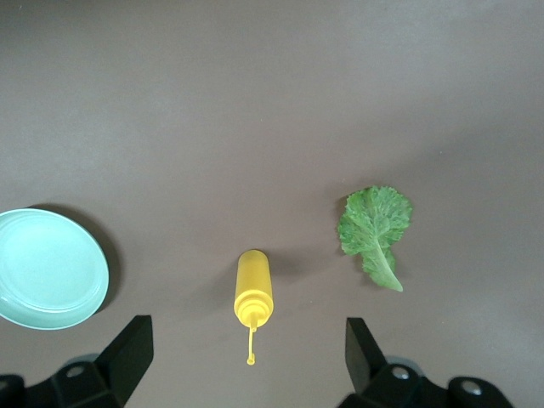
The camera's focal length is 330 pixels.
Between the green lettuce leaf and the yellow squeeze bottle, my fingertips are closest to the yellow squeeze bottle.
